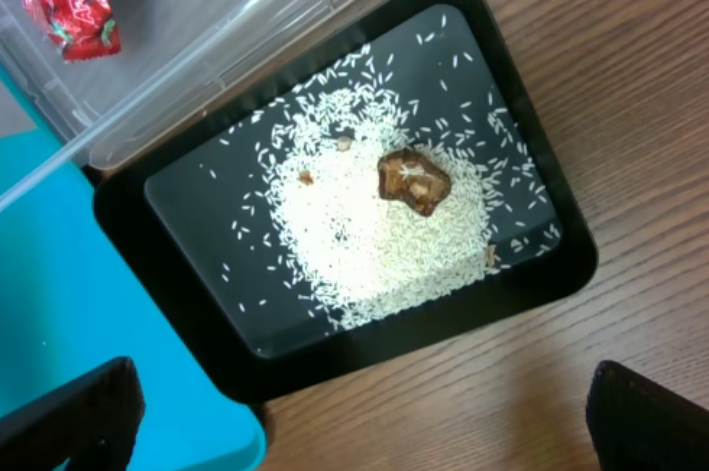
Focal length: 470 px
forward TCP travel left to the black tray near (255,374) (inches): 8.0
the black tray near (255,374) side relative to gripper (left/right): left
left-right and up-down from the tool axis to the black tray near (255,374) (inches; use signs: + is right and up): (-3.3, -7.5)
